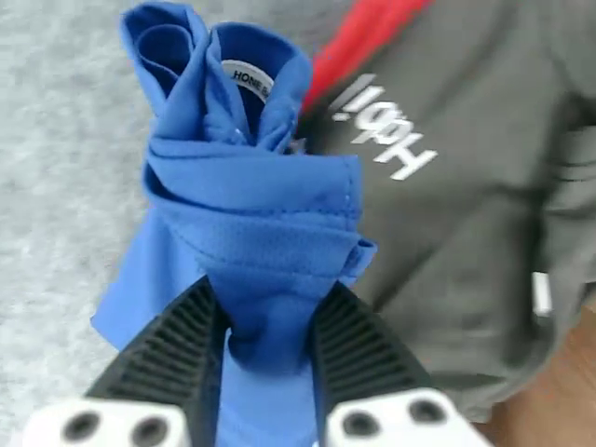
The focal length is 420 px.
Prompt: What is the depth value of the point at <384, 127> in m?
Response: 0.195 m

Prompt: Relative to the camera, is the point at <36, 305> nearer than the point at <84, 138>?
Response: no

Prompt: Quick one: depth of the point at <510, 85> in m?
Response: 0.191 m

